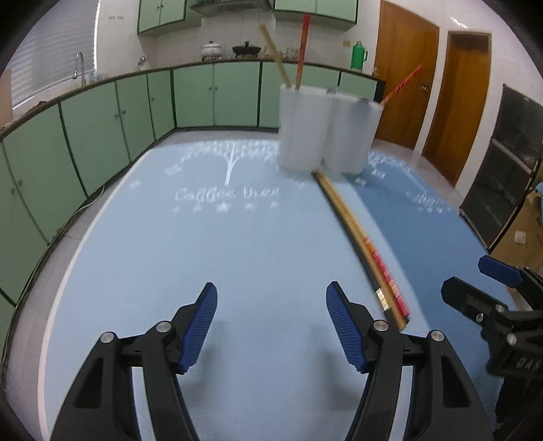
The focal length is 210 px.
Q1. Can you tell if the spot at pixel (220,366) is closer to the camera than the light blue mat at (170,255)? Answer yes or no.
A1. Yes.

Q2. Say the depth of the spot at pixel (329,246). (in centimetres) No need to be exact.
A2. 20 centimetres.

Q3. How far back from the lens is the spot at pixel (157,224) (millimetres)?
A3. 202 millimetres.

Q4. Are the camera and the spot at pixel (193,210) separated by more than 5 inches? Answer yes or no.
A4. Yes.

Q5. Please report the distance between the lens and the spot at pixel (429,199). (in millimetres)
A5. 288 millimetres.

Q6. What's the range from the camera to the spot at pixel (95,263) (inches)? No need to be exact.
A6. 6 inches.

